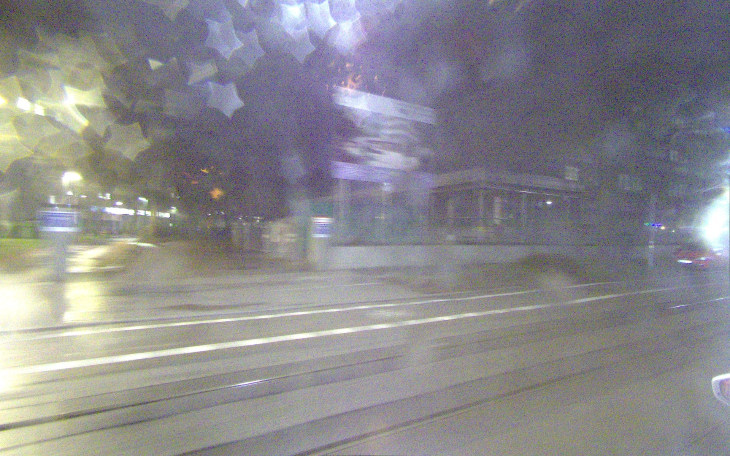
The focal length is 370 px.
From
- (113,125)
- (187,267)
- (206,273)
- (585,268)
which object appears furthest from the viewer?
(113,125)

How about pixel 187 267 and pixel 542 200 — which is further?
pixel 542 200

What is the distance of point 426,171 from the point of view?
16888 millimetres

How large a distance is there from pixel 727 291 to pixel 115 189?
131 feet

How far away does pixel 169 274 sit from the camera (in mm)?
11366

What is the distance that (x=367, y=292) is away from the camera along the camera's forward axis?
31.5ft

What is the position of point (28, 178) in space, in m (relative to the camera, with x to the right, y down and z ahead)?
(-48.11, -7.11, 53.08)

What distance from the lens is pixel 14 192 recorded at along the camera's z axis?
5090 cm

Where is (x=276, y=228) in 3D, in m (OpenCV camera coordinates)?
(-4.59, -0.11, 18.87)

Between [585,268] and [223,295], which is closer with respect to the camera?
[223,295]

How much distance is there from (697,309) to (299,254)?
40.4 ft

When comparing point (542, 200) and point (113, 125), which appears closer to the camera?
point (113, 125)

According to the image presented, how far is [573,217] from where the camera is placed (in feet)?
101

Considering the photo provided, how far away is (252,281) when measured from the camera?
34.7ft

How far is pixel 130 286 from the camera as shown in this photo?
9193mm

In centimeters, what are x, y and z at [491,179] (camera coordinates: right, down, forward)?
(905, -364, 2735)

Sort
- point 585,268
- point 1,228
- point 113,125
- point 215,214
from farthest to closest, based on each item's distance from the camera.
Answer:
1. point 215,214
2. point 1,228
3. point 113,125
4. point 585,268

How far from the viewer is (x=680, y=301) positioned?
8.11 meters

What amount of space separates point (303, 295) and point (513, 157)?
25.8m

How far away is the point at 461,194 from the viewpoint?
3567 centimetres

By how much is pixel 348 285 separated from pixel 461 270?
15.6 feet

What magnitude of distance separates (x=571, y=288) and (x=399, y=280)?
4804mm

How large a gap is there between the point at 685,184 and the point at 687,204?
3811 cm
